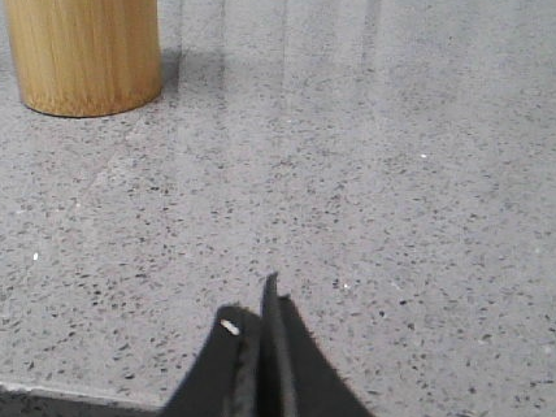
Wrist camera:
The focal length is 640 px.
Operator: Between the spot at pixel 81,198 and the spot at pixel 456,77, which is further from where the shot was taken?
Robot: The spot at pixel 456,77 is deeper.
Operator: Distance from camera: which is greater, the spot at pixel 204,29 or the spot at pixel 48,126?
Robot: That would be the spot at pixel 204,29.
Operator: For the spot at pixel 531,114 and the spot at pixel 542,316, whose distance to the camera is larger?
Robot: My answer is the spot at pixel 531,114.
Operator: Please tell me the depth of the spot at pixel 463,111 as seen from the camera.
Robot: Close to 36.0 centimetres.
